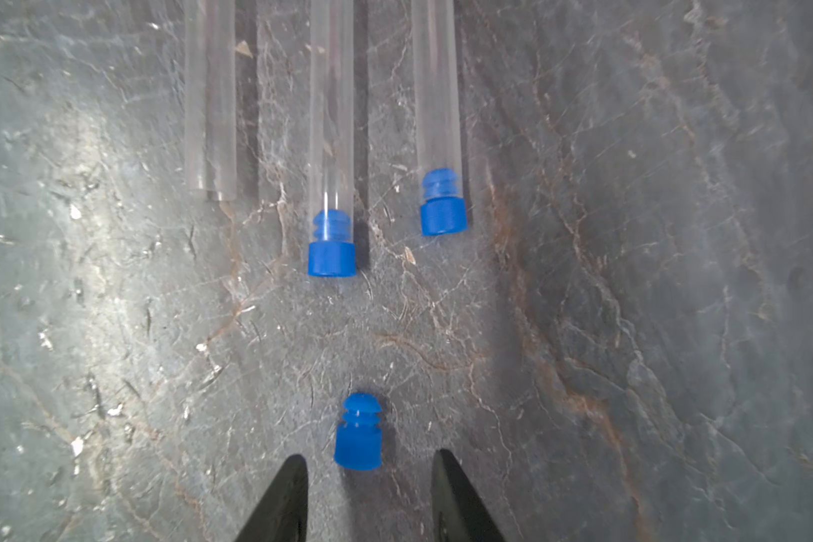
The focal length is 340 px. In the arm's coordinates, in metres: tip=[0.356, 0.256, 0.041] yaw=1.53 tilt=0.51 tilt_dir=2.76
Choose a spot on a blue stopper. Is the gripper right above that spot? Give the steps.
Blue stopper: at (360, 433)
Going straight down, the gripper lands at: (356, 452)
Gap right in the image ≈ 0.002 m
Gap up in the image ≈ 0.006 m
Image right, in the arm's axes = (cos(yaw), sin(yaw)) = (cos(1.53), sin(1.53)) = (0.041, 0.999)
Image up, in the arm's axes = (-sin(yaw), cos(yaw)) = (-0.999, 0.041)
Move = gap right × image right + gap up × image up = 0.002 × (0.041, 0.999) + 0.006 × (-0.999, 0.041) = (-0.006, 0.002) m
Goal = tip + move = (0.356, 0.256) + (-0.006, 0.002) = (0.350, 0.258) m
Length of the move = √((-0.006)² + 0.002²) = 0.006 m
Lined up (within 0.02 m)? 0.006 < 0.02, so yes
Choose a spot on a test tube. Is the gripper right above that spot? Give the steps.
Test tube: at (430, 115)
Going straight down, the gripper lands at: (356, 452)
Gap right in the image ≈ 0.027 m
Gap up in the image ≈ 0.111 m
Image right, in the arm's axes = (cos(yaw), sin(yaw)) = (cos(1.53), sin(1.53)) = (0.041, 0.999)
Image up, in the arm's axes = (-sin(yaw), cos(yaw)) = (-0.999, 0.041)
Move = gap right × image right + gap up × image up = 0.027 × (0.041, 0.999) + 0.111 × (-0.999, 0.041) = (-0.110, 0.032) m
Goal = tip + move = (0.356, 0.256) + (-0.110, 0.032) = (0.246, 0.288) m
Length of the move = √((-0.110)² + 0.032²) = 0.115 m
Lined up (within 0.02 m)? 0.115 ≥ 0.02, so no
